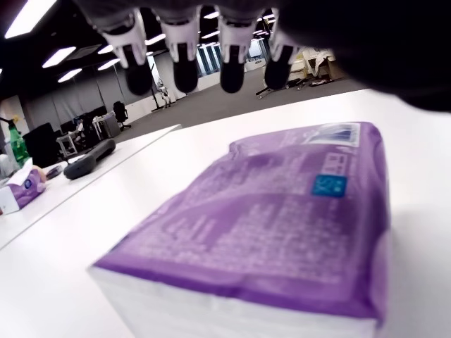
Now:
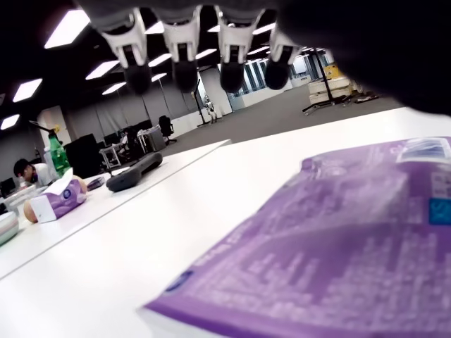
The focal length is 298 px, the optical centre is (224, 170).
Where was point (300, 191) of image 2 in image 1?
[217, 170]
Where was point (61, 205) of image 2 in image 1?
[23, 196]
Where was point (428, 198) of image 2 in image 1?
[316, 175]
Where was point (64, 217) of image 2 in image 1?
[26, 207]
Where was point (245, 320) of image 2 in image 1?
[159, 265]
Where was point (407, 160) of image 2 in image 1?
[311, 143]
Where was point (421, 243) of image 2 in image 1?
[298, 209]
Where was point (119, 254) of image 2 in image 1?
[77, 237]
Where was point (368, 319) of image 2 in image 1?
[243, 264]
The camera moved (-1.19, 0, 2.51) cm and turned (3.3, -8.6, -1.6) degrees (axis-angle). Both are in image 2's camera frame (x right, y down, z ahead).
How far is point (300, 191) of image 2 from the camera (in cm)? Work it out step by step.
Same point in image 1: (217, 170)
Lens distortion: small
Corrected for the turn = (217, 170) rotated by (-3.3, 8.6, 1.6) degrees = (262, 188)
Parallax in x = 262 − 300 = -38 px
Pixels from centre = 262 − 224 = 38 px
Depth = (focal length × move right − pixels from centre × move ahead) ÷ parallax = (298 × (-1.19) − 38 × 2.51) ÷ (-38) = (-354.62 − 95.38) ÷ (-38) = -450 ÷ (-38) = 11.8 cm
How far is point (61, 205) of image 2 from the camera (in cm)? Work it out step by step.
Same point in image 1: (23, 196)
Lens distortion: too large to triangulate
Estimated depth ≈ 63.4 cm
